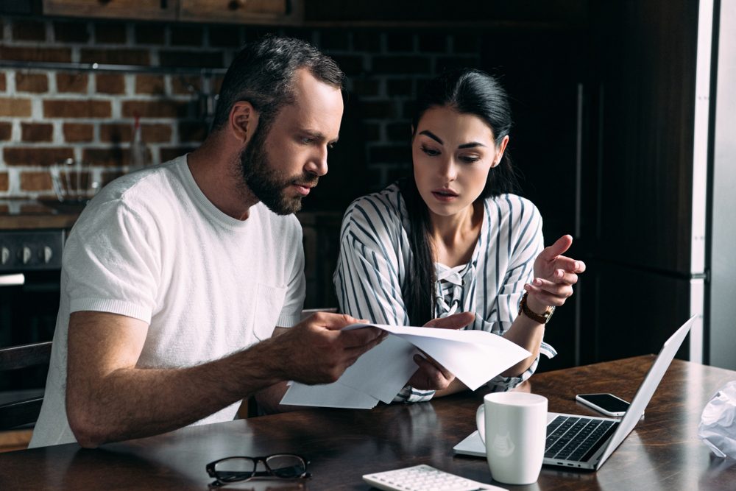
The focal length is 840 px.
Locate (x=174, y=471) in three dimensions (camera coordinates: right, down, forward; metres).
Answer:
(-0.24, 0.28, 1.04)

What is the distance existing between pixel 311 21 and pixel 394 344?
7.44ft

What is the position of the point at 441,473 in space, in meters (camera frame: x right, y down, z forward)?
(0.09, 0.27, 1.01)

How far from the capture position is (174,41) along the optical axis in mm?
3375

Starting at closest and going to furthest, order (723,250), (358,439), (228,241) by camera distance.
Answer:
1. (358,439)
2. (228,241)
3. (723,250)

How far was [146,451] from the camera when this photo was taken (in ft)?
3.67

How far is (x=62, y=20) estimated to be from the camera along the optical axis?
3.19 m

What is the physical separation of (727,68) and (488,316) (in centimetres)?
128

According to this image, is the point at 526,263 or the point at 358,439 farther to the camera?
the point at 526,263

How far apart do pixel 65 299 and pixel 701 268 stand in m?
1.96

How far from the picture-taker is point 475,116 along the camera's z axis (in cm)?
179

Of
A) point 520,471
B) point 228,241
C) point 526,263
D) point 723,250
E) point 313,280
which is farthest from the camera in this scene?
point 313,280

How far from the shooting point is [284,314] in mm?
1668

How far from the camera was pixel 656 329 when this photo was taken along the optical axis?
273cm

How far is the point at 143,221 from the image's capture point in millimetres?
1387

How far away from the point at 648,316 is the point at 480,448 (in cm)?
183

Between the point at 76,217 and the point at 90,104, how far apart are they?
2.42 feet

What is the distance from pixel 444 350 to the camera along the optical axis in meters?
1.13

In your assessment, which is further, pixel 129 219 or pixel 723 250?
pixel 723 250

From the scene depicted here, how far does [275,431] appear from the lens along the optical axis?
47.7 inches

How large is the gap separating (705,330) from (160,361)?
183 cm

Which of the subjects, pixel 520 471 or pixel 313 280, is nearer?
pixel 520 471

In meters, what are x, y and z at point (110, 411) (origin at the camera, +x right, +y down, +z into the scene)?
(-0.35, 0.23, 1.14)
